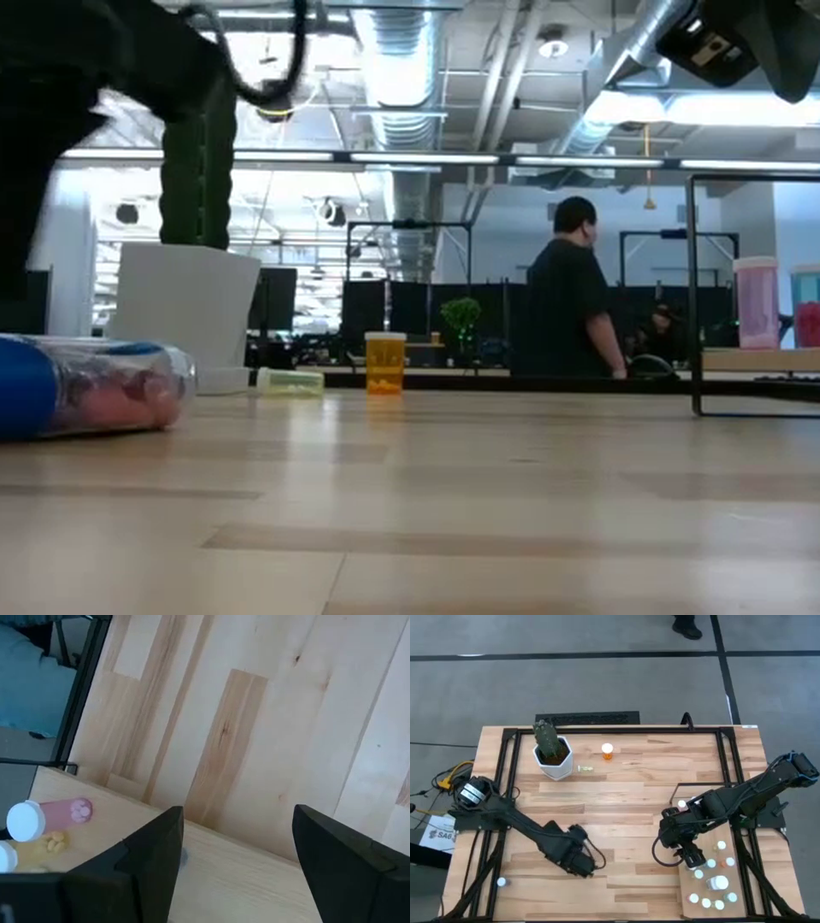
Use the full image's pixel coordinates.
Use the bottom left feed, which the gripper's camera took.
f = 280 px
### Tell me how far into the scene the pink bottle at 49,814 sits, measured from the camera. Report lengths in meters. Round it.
The depth is 0.21 m.

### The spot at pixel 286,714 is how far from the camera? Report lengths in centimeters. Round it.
About 25 cm.

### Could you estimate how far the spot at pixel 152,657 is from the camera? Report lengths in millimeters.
It's roughly 287 mm from the lens.

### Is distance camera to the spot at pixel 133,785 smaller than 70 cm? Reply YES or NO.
YES

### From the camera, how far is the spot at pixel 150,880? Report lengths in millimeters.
Estimated at 69 mm.

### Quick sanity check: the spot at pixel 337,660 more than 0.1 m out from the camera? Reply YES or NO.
YES

